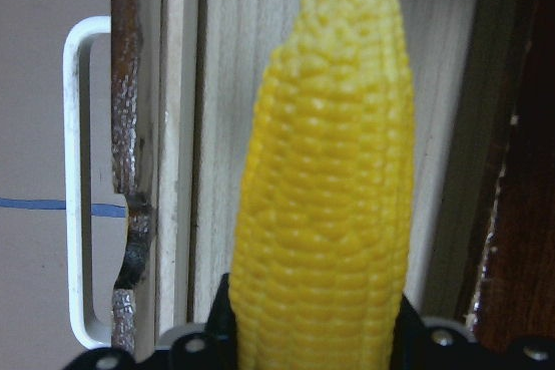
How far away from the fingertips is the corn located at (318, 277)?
It measures 50 mm.

